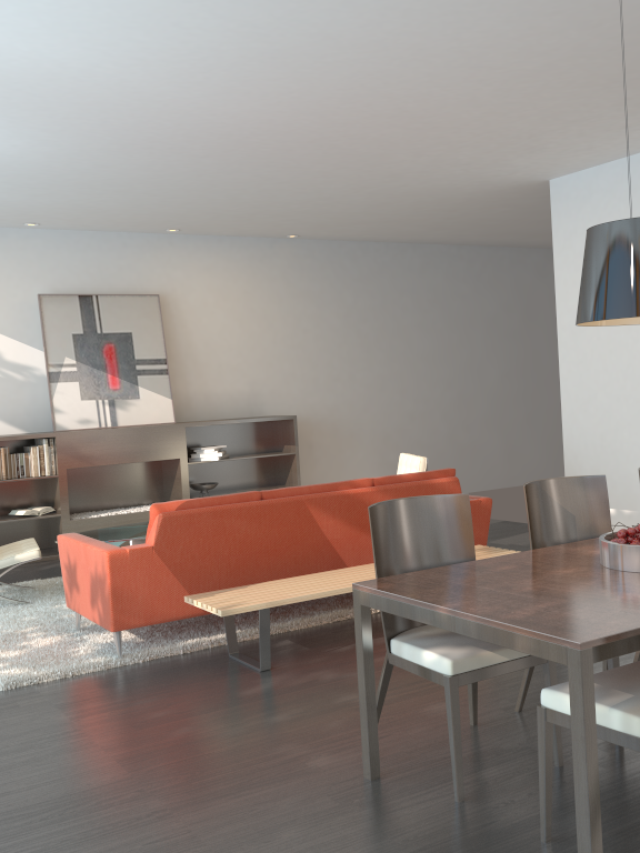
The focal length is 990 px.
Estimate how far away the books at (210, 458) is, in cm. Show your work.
Opposite edges: (188, 458), (227, 458)
Actual size ≈ 39.7 cm
Apparent size = 227 - 188 = 39 px
Distance from the camera = focal length * actual size / apparent size = 990 * 39.7 / 39 = 1007.8 cm
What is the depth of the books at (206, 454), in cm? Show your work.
Opposite edges: (190, 454), (225, 454)
Actual size ≈ 35.9 cm
Apparent size = 225 - 190 = 35 px
Distance from the camera = focal length * actual size / apparent size = 990 * 35.9 / 35 = 1015.5 cm
